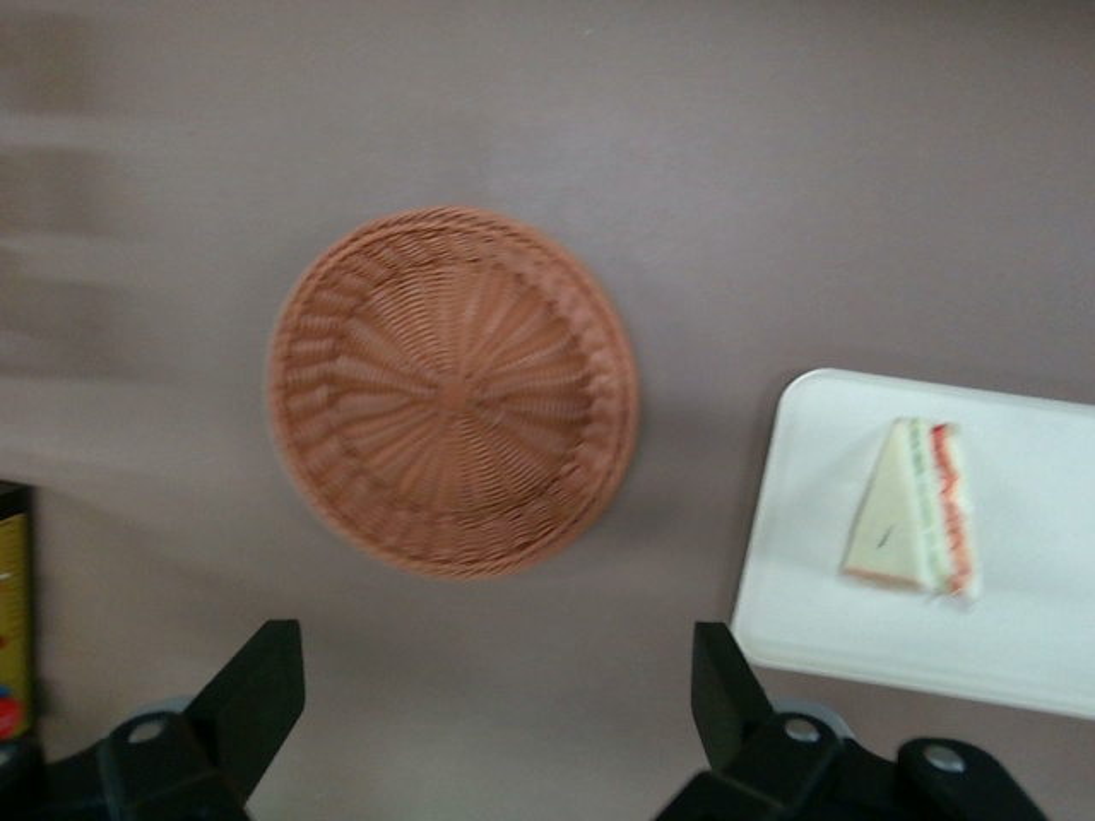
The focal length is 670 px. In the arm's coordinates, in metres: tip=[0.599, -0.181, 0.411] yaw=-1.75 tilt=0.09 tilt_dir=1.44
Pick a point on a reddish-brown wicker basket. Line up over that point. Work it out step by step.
Reddish-brown wicker basket: at (454, 390)
Where the gripper would land: (579, 402)
Error right in the image ~ -0.103 m
Error up in the image ~ 0.010 m
Image right, in the arm's axes = (cos(yaw), sin(yaw)) = (cos(-1.75), sin(-1.75)) = (-0.178, -0.984)
Image up, in the arm's axes = (-sin(yaw), cos(yaw)) = (0.984, -0.178)
Move = error right * image right + error up * image up = -0.103 * (-0.178, -0.984) + 0.010 * (0.984, -0.178) = (0.028, 0.100) m
Goal = tip + move = (0.599, -0.181) + (0.028, 0.100) = (0.627, -0.081) m
Length of the move = sqrt(0.028**2 + 0.100**2) = 0.104 m
Lined up before the move (within 0.02 m)? 0.104 >= 0.02, so no
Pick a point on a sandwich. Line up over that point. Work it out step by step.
Sandwich: at (916, 510)
Where the gripper would land: (579, 402)
Error right in the image ~ 0.253 m
Error up in the image ~ -0.073 m
Image right, in the arm's axes = (cos(yaw), sin(yaw)) = (cos(-1.75), sin(-1.75)) = (-0.178, -0.984)
Image up, in the arm's axes = (-sin(yaw), cos(yaw)) = (0.984, -0.178)
Move = error right * image right + error up * image up = 0.253 * (-0.178, -0.984) + (-0.073) * (0.984, -0.178) = (-0.117, -0.236) m
Goal = tip + move = (0.599, -0.181) + (-0.117, -0.236) = (0.482, -0.417) m
Length of the move = sqrt((-0.117)**2 + (-0.236)**2) = 0.263 m
Lined up before the move (within 0.02 m)? 0.263 >= 0.02, so no
